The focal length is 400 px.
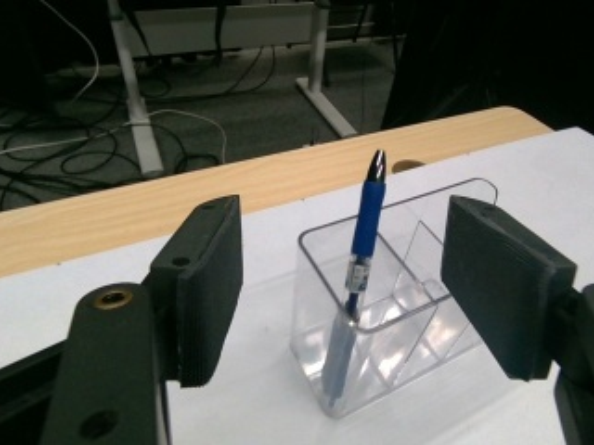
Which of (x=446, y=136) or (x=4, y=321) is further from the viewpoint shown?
(x=446, y=136)

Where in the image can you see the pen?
(357,275)

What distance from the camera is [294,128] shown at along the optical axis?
1.607 m

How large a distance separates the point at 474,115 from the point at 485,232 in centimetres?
50.0

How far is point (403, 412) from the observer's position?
22.9cm

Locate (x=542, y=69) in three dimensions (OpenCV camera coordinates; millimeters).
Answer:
(679, -423, 1070)

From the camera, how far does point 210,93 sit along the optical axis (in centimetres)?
175.7

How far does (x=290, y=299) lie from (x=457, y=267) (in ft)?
0.625

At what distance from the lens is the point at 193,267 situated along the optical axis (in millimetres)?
75

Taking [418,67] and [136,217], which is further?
[418,67]

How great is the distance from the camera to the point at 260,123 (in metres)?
1.620

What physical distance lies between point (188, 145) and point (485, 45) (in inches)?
41.34

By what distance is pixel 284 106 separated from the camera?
172.6cm

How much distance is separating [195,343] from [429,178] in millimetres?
353

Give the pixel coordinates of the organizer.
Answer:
(392, 301)

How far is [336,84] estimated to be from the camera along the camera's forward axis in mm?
1870

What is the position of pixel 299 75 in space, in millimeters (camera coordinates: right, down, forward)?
(15, -713, 1939)

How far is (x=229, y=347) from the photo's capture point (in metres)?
0.257
